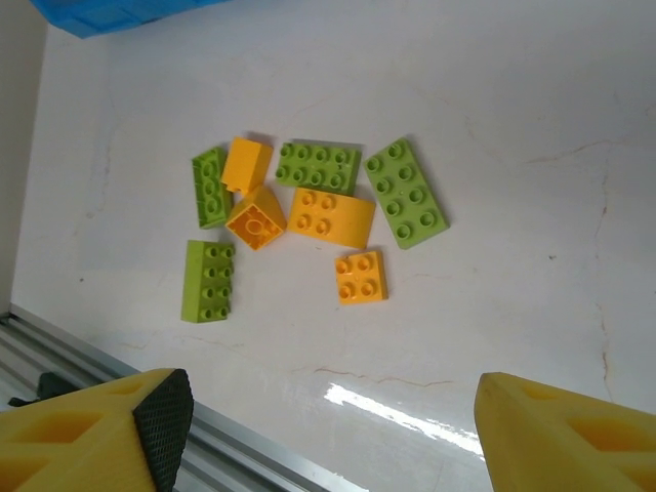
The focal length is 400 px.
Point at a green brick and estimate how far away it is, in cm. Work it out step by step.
Location: (415, 217)
Opposite edges: (381, 204), (426, 183)
Apparent size = √((426 − 381)² + (204 − 183)²) = 50 px
Physical size ≈ 3.1 cm
Depth = focal length × physical size / apparent size = 400 × 3.1 / 50 = 24.8 cm
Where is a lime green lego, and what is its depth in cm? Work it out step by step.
Location: (208, 271)
Opposite edges: (205, 321), (211, 242)
Apparent size = √((211 − 205)² + (321 − 242)²) = 79 px
Physical size ≈ 6.1 cm
Depth = focal length × physical size / apparent size = 400 × 6.1 / 79 = 30.9 cm
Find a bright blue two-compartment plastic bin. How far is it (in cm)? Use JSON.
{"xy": [83, 17], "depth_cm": 39.7}
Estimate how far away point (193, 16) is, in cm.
38.1
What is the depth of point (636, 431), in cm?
6.6
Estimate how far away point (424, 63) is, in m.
0.256
